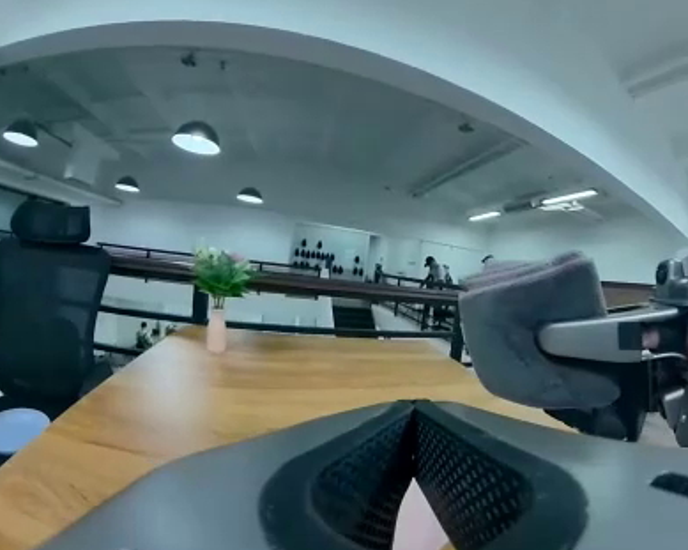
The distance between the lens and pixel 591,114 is 1.41 metres.
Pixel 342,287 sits 1.23 metres from the camera.
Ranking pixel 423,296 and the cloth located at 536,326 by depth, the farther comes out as pixel 423,296.
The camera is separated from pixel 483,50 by 1.22 metres.
